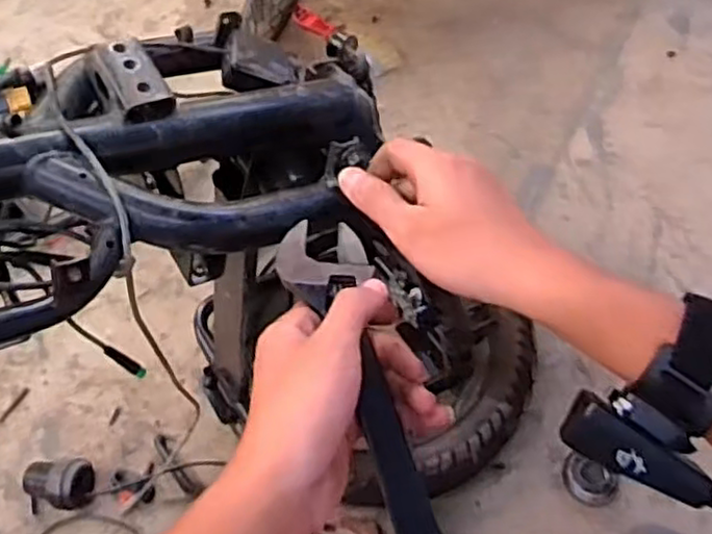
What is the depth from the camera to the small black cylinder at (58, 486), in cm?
77.8
